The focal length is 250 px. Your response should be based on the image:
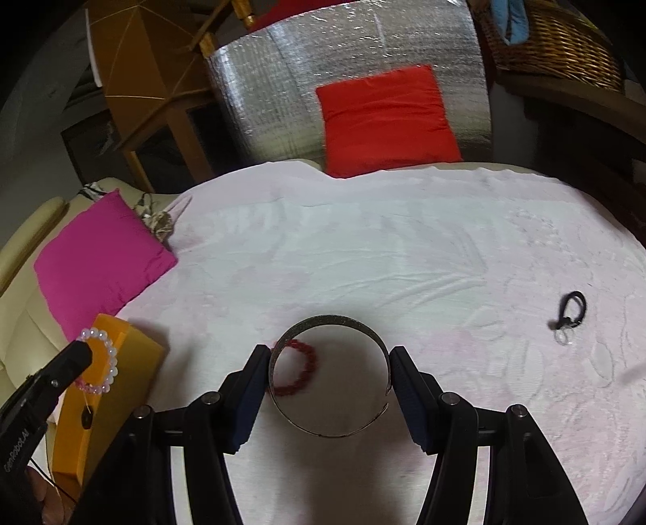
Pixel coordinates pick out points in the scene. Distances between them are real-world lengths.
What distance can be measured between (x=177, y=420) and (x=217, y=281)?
0.334 m

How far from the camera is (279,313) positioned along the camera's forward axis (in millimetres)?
275

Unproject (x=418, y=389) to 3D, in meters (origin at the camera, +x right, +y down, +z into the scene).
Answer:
(0.034, 0.039, 0.083)

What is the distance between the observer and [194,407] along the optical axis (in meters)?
0.069

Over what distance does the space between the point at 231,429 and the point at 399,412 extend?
13.7 centimetres

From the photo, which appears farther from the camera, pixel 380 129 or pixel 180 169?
pixel 180 169

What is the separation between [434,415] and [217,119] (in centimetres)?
112.9

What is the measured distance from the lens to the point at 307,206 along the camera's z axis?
1.524ft

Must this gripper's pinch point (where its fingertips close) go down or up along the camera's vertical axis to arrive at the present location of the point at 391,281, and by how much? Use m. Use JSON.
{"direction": "up", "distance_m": 0.039}

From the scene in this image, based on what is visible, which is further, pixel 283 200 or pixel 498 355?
pixel 283 200

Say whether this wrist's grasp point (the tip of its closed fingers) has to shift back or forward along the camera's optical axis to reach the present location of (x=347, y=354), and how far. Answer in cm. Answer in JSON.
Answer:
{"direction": "forward", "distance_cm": 8.3}

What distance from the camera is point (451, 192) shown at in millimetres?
369

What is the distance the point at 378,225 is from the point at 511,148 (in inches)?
32.11

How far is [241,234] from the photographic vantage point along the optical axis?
19.17 inches

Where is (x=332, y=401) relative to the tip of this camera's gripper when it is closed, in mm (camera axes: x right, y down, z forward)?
(3, 58, 56)

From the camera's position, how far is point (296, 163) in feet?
1.914

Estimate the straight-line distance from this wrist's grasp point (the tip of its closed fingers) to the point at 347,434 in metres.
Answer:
0.081

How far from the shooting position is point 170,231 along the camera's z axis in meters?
0.579

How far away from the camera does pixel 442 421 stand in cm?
6.8

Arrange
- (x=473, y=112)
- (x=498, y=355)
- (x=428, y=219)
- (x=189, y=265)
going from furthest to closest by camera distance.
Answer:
(x=473, y=112) → (x=189, y=265) → (x=428, y=219) → (x=498, y=355)

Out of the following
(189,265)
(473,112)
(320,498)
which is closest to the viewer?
(320,498)

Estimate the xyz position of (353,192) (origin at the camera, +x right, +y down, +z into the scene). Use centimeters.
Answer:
(5.3, -17.8, 46.1)

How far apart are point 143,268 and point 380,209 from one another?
1.732ft

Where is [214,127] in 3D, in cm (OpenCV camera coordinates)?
(-45.3, -63.8, 78.5)

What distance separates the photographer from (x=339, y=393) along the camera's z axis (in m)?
0.189

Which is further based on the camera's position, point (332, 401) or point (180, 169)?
point (180, 169)

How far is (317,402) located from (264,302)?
150 mm
